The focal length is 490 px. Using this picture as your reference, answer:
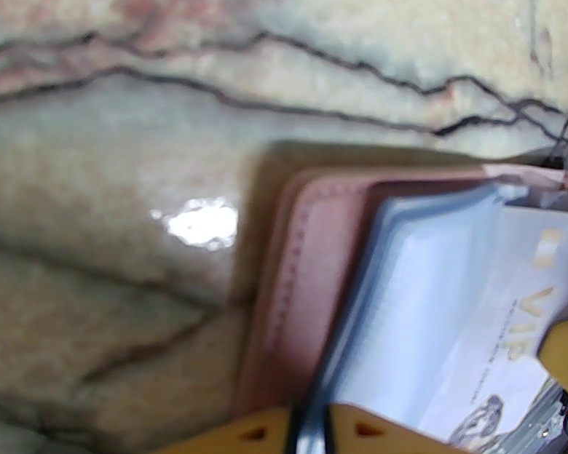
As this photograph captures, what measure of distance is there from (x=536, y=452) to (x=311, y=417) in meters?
0.417

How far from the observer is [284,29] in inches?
2.55

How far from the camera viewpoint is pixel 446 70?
0.294 feet

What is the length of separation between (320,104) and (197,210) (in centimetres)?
2.5

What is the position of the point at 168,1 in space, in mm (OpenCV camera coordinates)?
(-14, -27, 53)

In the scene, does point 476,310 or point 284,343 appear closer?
point 284,343

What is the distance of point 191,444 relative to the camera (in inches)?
2.98

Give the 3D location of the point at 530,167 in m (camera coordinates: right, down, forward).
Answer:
(0.069, -0.015, 0.123)

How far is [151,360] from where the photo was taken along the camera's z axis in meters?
0.072

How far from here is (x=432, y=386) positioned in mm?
119

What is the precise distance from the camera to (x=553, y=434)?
15.42 inches

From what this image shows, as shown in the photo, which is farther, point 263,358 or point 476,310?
point 476,310

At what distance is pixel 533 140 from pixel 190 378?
111 millimetres

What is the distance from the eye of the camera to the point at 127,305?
0.218 feet

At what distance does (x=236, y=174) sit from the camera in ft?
0.228

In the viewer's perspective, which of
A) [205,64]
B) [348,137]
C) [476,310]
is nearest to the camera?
[205,64]

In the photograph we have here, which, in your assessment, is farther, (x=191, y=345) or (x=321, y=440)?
(x=321, y=440)

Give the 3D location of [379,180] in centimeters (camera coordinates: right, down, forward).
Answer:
(1.6, -0.8, 8.0)

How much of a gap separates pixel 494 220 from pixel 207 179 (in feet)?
0.225

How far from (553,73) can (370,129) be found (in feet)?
0.259

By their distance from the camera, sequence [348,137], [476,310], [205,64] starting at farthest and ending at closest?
[476,310] > [348,137] > [205,64]

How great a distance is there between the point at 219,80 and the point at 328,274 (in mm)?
37

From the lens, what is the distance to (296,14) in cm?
6.5
